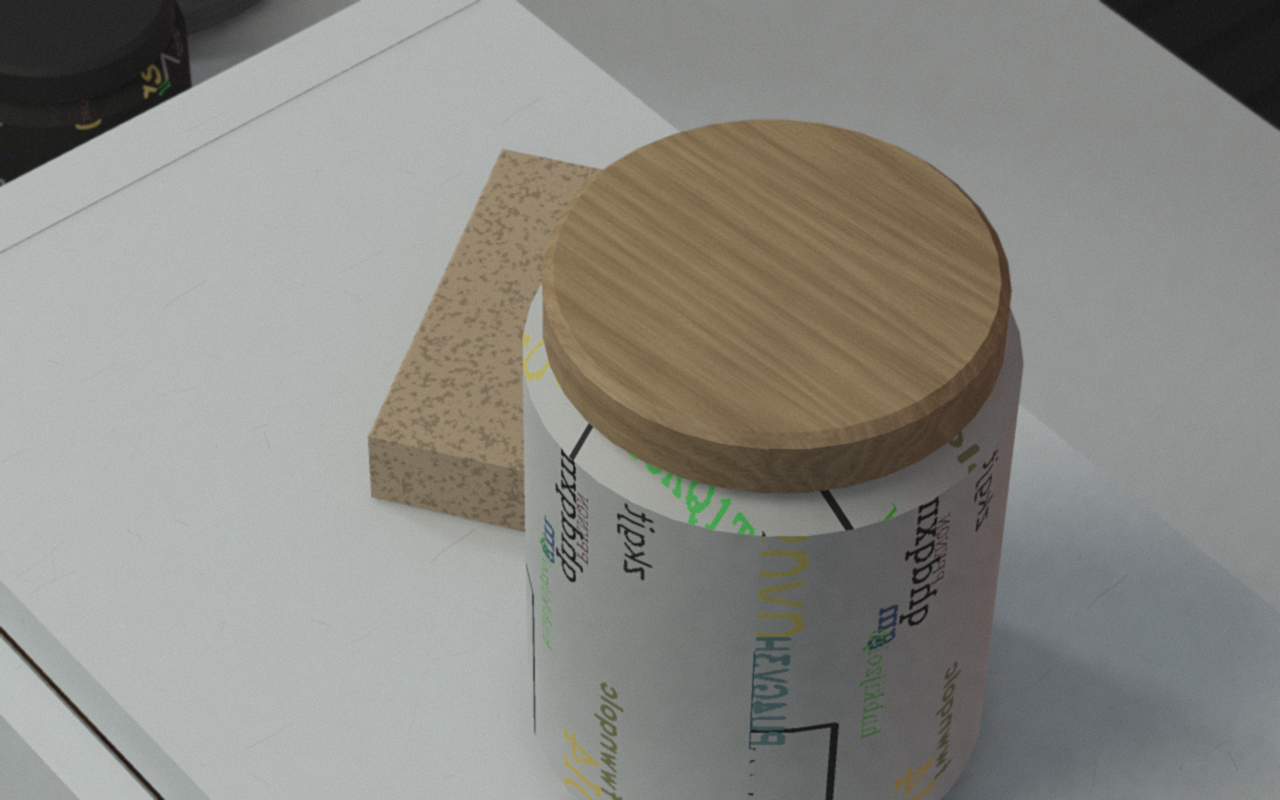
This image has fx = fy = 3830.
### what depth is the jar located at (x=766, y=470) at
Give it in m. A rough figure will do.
0.6

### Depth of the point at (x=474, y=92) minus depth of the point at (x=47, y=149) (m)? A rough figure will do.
-0.3

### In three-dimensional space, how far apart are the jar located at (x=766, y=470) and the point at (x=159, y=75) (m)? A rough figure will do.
0.6

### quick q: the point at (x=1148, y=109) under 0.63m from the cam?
no

